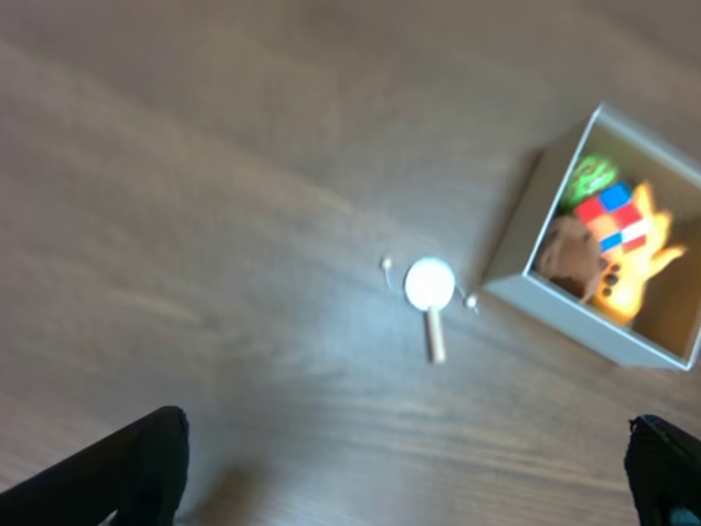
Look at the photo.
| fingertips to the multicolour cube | 16.6 in |
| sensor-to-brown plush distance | 16.4 in |
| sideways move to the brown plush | 5.3 in to the right |
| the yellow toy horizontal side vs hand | right |
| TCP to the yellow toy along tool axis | 14.1 in |
